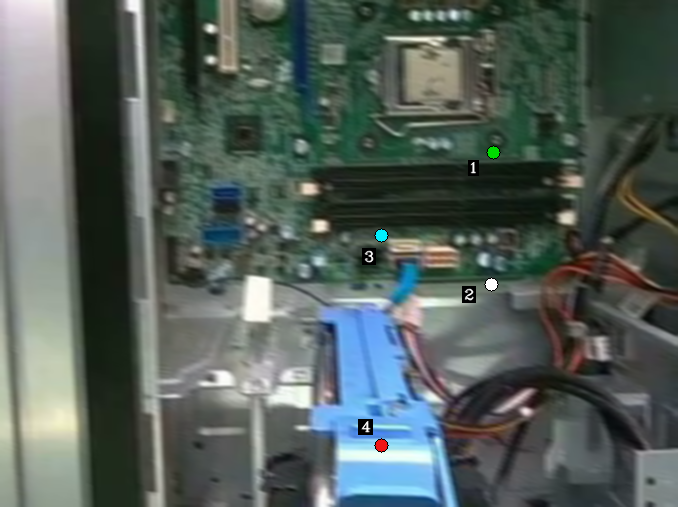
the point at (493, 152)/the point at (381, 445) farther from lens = the point at (493, 152)
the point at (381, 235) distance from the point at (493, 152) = 8 cm
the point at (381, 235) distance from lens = 43 cm
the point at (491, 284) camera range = 45 cm
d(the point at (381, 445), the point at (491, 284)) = 33 cm
